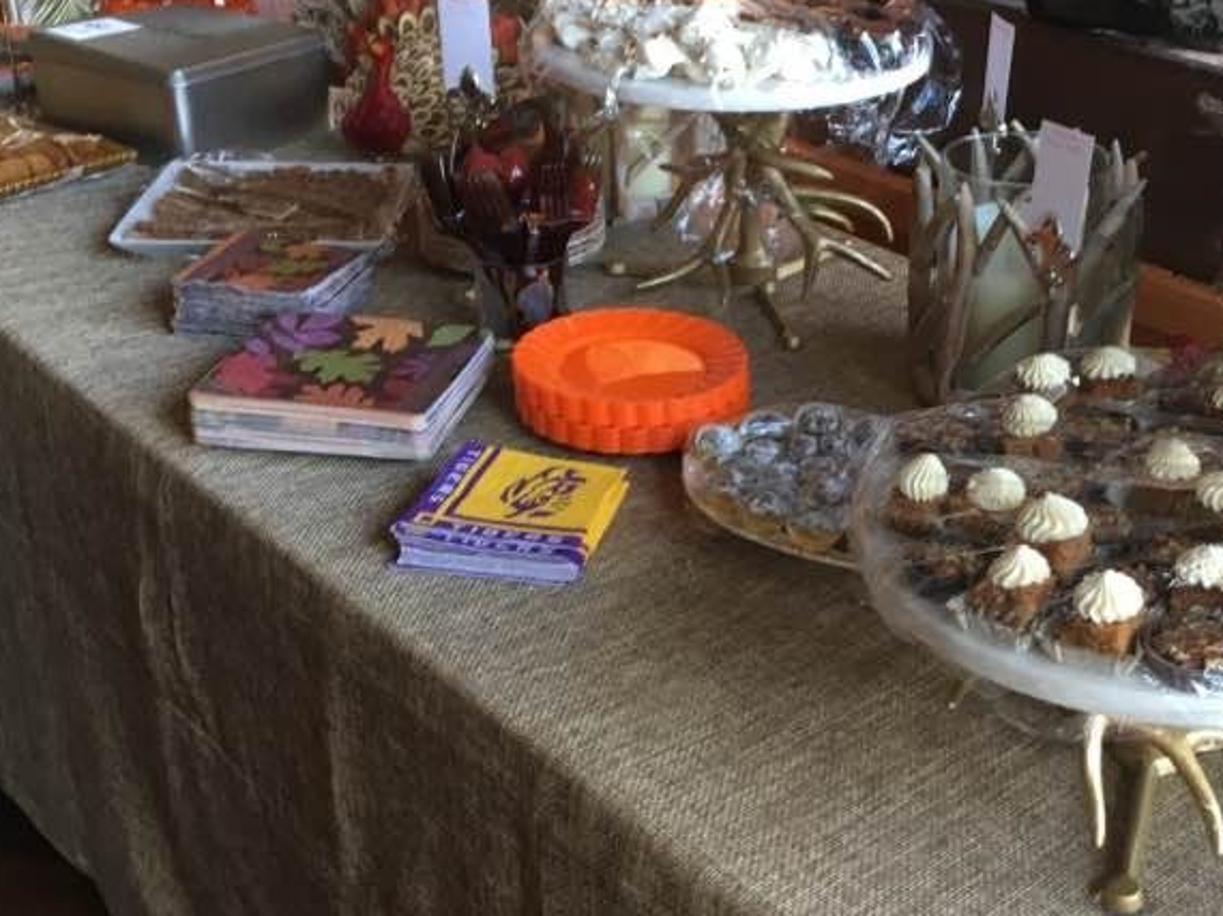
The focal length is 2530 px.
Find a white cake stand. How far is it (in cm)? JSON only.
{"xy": [749, 170], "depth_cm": 185.2}
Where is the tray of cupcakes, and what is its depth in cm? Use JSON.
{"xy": [1198, 552], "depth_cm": 126.7}
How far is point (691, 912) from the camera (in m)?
1.29
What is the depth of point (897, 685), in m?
1.42
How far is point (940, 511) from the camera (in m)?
1.32
